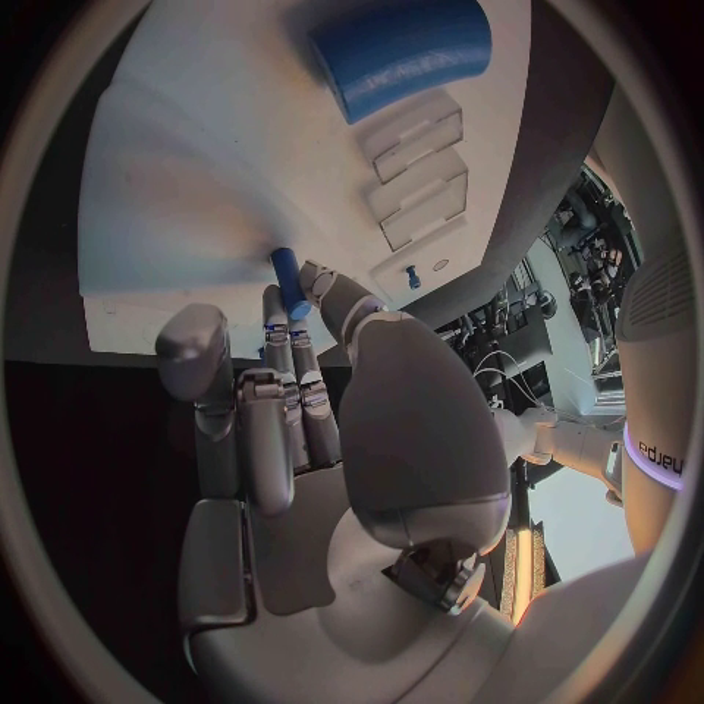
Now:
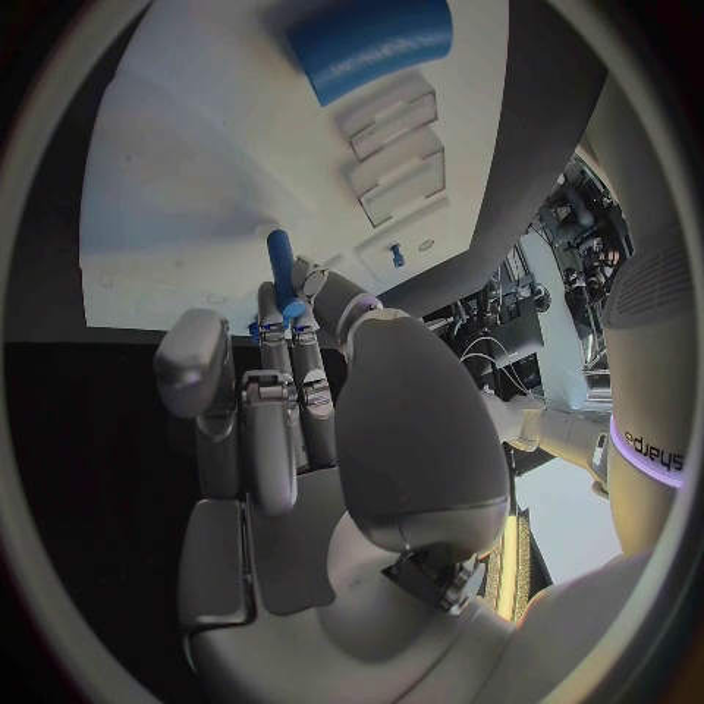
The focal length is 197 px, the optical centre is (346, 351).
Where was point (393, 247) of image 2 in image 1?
[409, 268]
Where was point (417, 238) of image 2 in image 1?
[432, 258]
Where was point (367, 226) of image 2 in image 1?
[385, 250]
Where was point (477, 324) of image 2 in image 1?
[486, 337]
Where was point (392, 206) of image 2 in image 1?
[412, 229]
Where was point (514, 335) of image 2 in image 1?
[521, 344]
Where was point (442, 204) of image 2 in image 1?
[459, 224]
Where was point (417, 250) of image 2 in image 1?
[431, 269]
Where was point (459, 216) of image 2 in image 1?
[474, 234]
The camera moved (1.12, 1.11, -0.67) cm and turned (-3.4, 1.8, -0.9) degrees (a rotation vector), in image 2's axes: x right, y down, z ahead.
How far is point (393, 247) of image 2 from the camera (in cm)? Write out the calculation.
In image 1: (409, 268)
Lens distortion: too large to triangulate
Depth ≈ 21.4 cm
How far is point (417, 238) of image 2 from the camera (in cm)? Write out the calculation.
In image 1: (432, 258)
Lens distortion: too large to triangulate
Depth ≈ 21.3 cm
